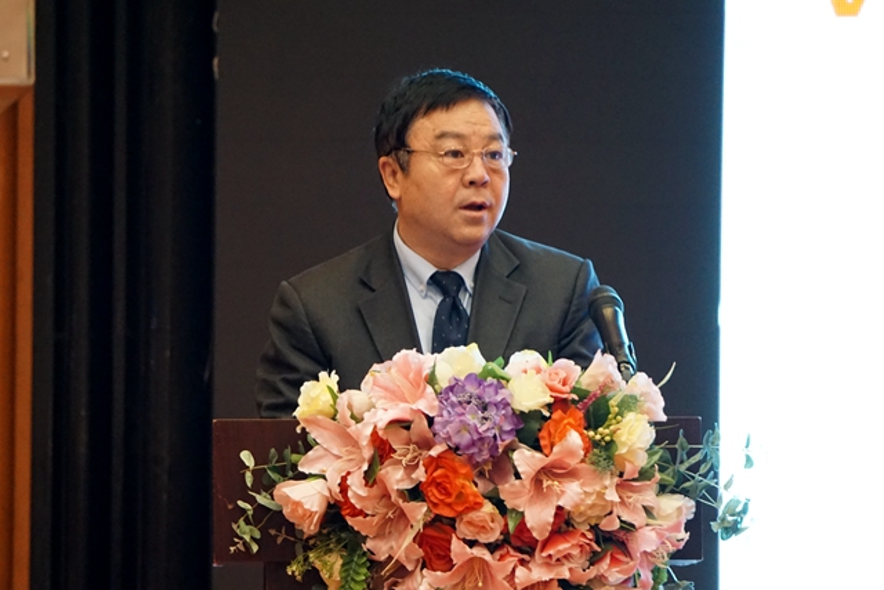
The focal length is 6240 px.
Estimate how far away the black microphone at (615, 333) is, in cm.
872.0
